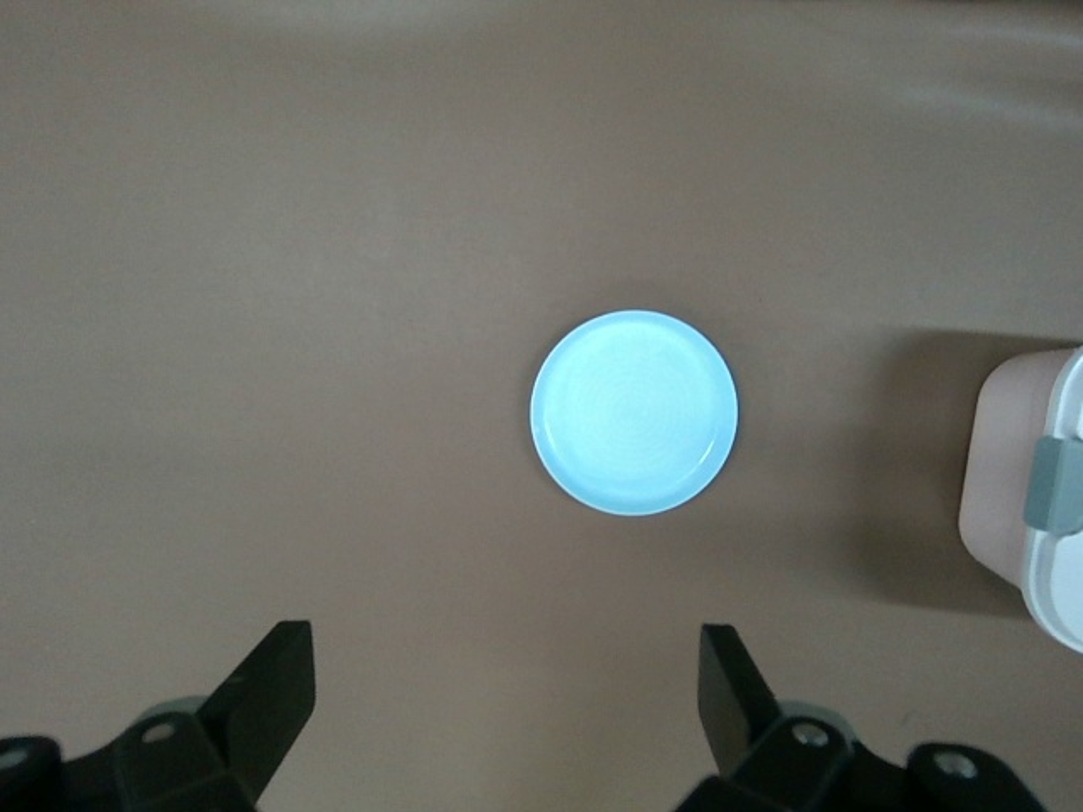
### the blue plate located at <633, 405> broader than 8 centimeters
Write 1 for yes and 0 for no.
1

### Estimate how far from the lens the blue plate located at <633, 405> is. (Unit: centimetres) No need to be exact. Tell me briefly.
Approximately 60 centimeters.

